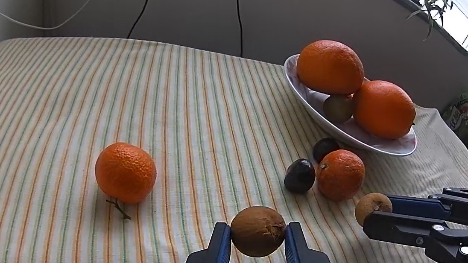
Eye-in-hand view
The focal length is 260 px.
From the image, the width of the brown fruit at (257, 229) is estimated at 2.4 centimetres.
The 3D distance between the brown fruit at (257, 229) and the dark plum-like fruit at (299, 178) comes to 8.0 centimetres.
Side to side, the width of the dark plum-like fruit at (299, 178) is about 2.2 centimetres.
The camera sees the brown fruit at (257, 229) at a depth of 11.3 centimetres.
